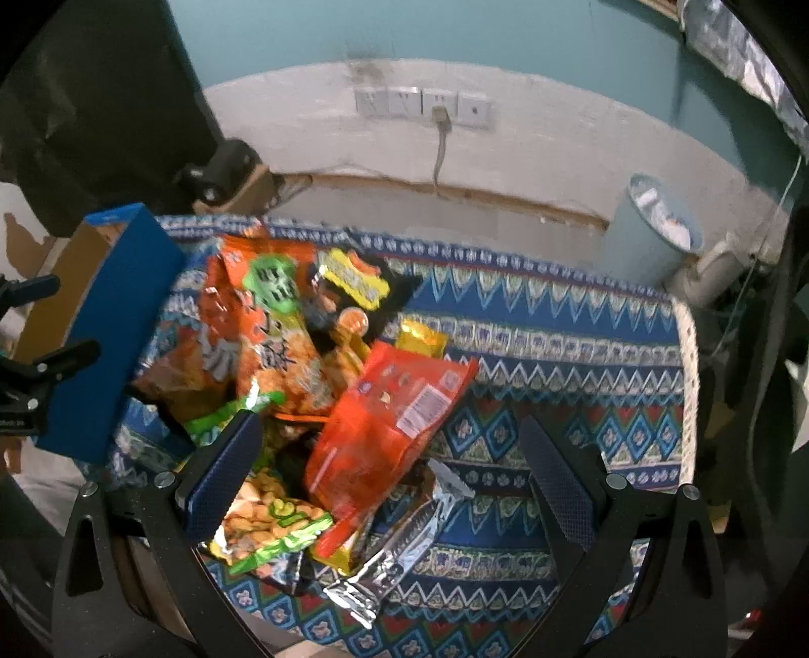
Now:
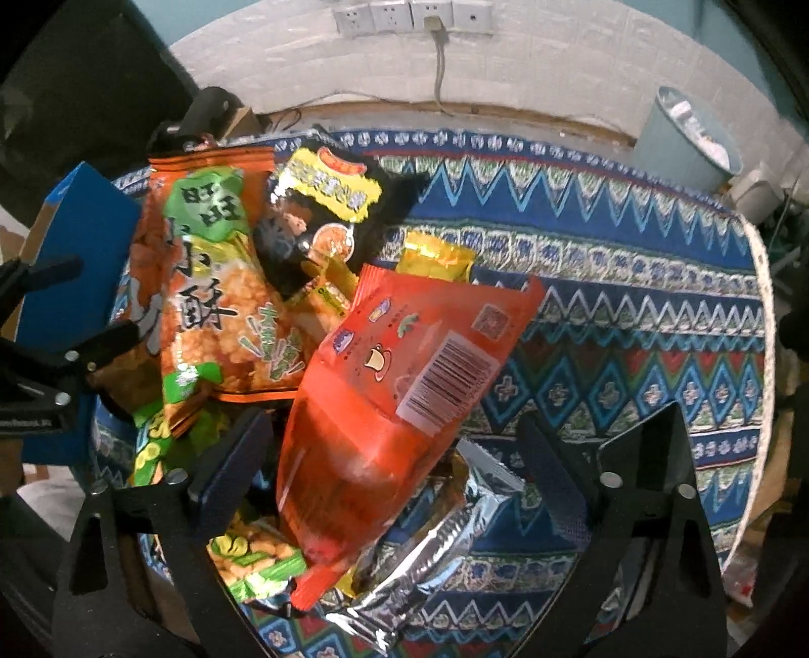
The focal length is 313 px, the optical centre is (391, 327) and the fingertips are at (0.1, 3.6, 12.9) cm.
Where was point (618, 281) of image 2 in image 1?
[552, 357]
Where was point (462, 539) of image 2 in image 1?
[429, 525]
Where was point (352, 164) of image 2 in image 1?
[371, 267]
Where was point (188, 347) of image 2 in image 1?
[265, 380]
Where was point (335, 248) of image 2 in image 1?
[355, 326]
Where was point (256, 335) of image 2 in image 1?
[307, 377]
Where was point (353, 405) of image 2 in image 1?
[371, 421]
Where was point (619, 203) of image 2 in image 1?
[558, 300]
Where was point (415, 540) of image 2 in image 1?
[396, 526]
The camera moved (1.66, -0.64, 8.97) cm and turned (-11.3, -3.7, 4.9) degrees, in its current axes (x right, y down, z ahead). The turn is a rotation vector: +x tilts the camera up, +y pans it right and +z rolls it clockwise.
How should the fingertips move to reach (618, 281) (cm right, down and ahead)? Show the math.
Same point in image 1: (552, 357)
Lens distortion: too large to triangulate
Depth by eye ≈ 16.8 cm
Right of the camera ≈ 15.3 cm
Down from the camera ≈ -3.1 cm
Offset = (right, down, depth) - fingertips = (15.3, -3.1, 16.8) - (0.1, 3.6, 12.9) = (15.2, -6.7, 3.9) cm
Between the fingers? no
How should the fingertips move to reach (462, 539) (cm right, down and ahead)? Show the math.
Same point in image 1: (429, 525)
Lens distortion: noticeable, but triangulation still works here
Without the rotation = (429, 525) rotated by (11.3, 3.7, -4.9) degrees = (458, 445)
Shift in y = 445 - 539 = -94 px
Pixels from centre = 445 - 327 = 118 px
Depth = (focal length * move down - pixels from centre * move ahead) / shift = (313 * (-0.64) - 118 * 8.97) / (-94) = (-200.32 - 1058.46) / (-94) = -1258.78 / (-94) = 13.4 cm
Right of the camera ≈ 3.7 cm
Down from the camera ≈ 11.1 cm
Offset = (right, down, depth) - fingertips = (3.7, 11.1, 13.4) - (0.1, 3.6, 12.9) = (3.6, 7.5, 0.5) cm
Between the fingers? no
